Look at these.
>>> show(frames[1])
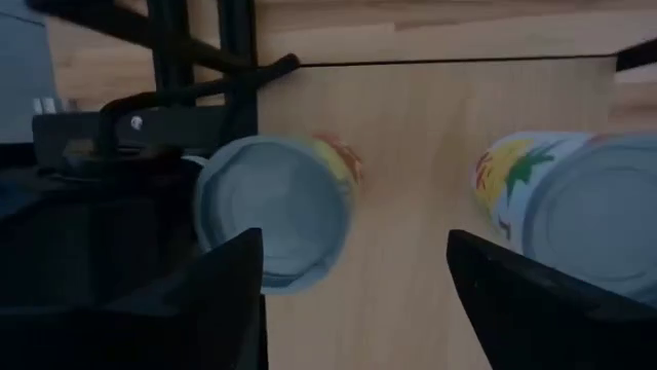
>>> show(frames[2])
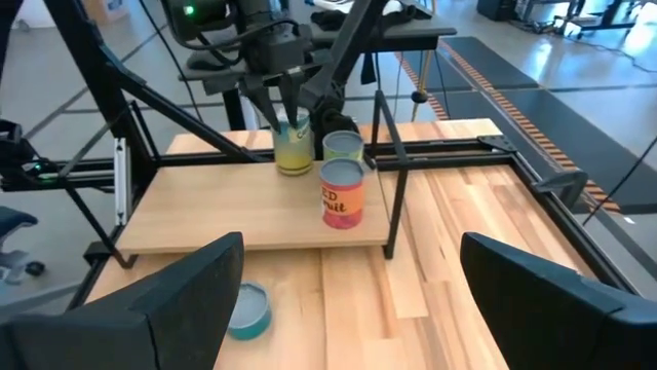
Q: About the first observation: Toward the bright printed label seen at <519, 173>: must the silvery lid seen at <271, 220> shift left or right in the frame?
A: Right
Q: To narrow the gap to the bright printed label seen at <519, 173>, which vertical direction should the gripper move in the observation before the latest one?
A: Up
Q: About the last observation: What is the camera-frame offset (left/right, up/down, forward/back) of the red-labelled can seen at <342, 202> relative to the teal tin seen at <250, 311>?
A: Right by 0.118 metres, up by 0.136 metres and forward by 0.042 metres
